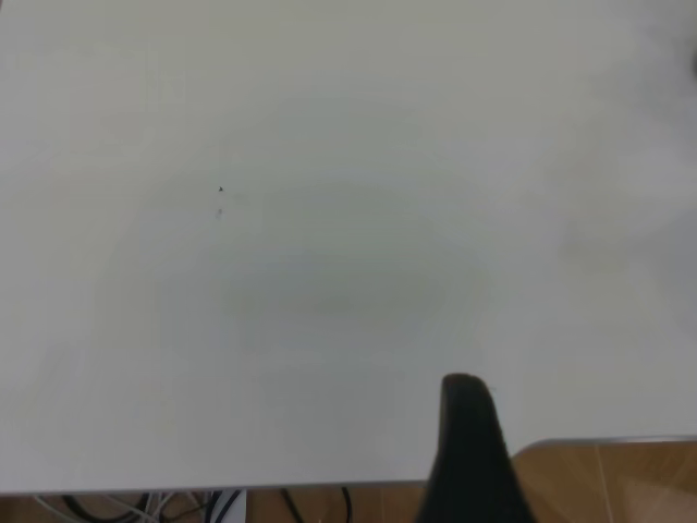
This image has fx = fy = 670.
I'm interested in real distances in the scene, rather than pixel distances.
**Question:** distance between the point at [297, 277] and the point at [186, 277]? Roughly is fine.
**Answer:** 8 centimetres

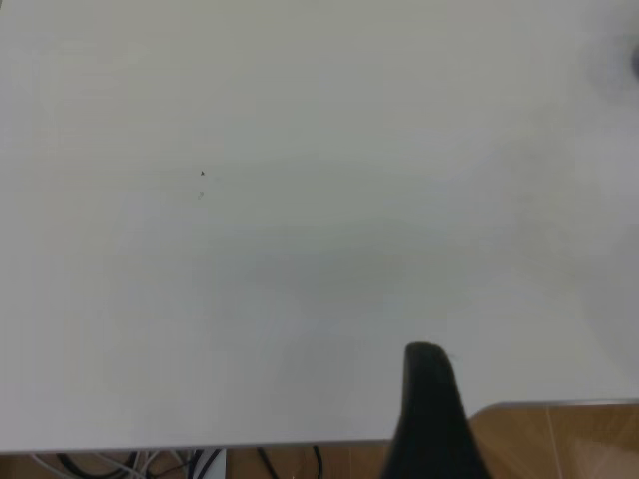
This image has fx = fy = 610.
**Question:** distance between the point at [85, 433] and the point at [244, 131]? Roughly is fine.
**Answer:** 29 centimetres

